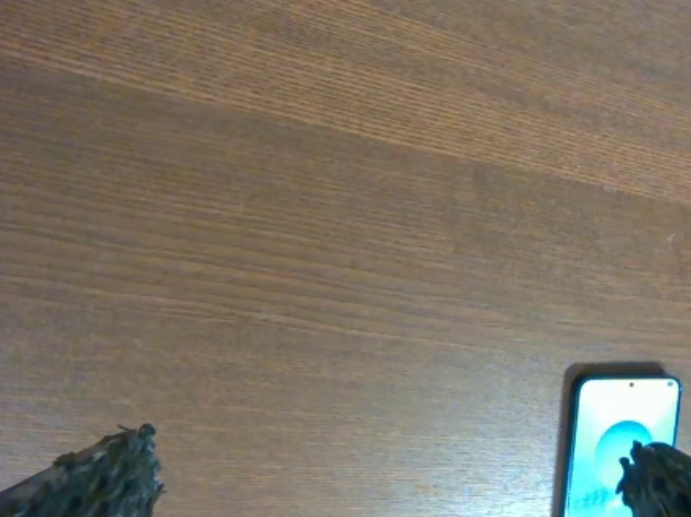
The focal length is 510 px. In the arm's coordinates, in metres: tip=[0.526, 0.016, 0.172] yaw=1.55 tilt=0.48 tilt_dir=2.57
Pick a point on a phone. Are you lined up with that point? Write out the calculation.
Phone: at (623, 407)
Going straight down, the gripper lands at: (309, 331)
Error right in the picture ≈ 0.192 m
Error up in the picture ≈ -0.052 m
Picture right, in the arm's axes = (cos(yaw), sin(yaw)) = (cos(1.55), sin(1.55)) = (0.021, 1.000)
Picture up, in the arm's axes = (-sin(yaw), cos(yaw)) = (-1.000, 0.021)
Move = error right × picture right + error up × picture up = 0.192 × (0.021, 1.000) + (-0.052) × (-1.000, 0.021) = (0.056, 0.191) m
Goal = tip + move = (0.526, 0.016) + (0.056, 0.191) = (0.582, 0.207) m
Length of the move = √(0.056² + 0.191²) = 0.199 m
Lined up (within 0.02 m)? 0.199 ≥ 0.02, so no
